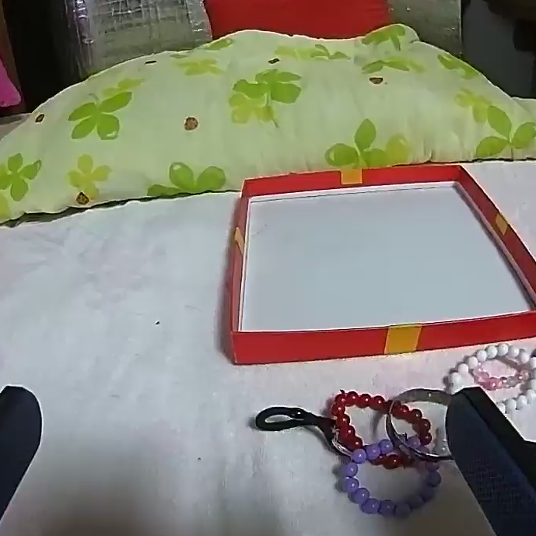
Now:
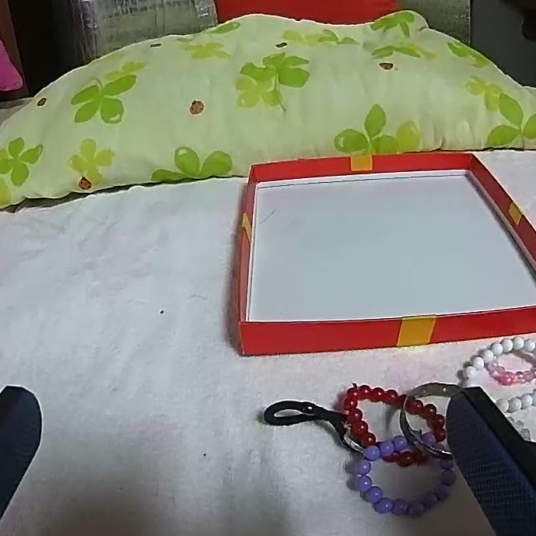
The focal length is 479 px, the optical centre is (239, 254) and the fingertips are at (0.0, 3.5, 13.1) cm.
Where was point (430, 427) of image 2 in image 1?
[415, 431]
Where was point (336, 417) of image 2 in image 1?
[324, 422]
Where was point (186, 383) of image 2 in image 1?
[183, 390]
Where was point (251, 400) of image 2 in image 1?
[246, 406]
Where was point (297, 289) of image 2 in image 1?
[290, 298]
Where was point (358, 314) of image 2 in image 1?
[347, 323]
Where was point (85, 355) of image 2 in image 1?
[86, 363]
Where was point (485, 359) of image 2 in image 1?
[470, 366]
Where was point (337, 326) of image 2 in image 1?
[327, 335]
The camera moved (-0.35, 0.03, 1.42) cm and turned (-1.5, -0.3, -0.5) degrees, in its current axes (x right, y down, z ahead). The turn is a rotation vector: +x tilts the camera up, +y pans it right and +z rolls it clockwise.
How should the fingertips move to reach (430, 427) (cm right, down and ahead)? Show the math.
In image 1: (415, 431)
Lens distortion: too large to triangulate
Estimated depth ≈ 27.5 cm
Right of the camera ≈ 12.2 cm
Down from the camera ≈ 11.1 cm
From the fingertips = (right, down, depth) − fingertips = (12.2, 11.1, 27.5) − (0.0, 3.5, 13.1) = (12.2, 7.6, 14.4) cm
Would closing now pinch that exact spot? no
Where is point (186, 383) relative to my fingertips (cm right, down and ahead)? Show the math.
In image 1: (183, 390)
Lens distortion: small
Corrected for the turn = (183, 390) rotated by (1.5, 0.3, 0.5) degrees = (185, 376)
Shift in y = 376 − 383 = -7 px, too small to triangulate
Estimated depth ≈ 33.4 cm
Right of the camera ≈ -3.8 cm
Down from the camera ≈ 9.3 cm
From the fingertips = (right, down, depth) − fingertips = (-3.8, 9.3, 33.4) − (0.0, 3.5, 13.1) = (-3.8, 5.8, 20.3) cm
Would closing now pinch that exact spot? no
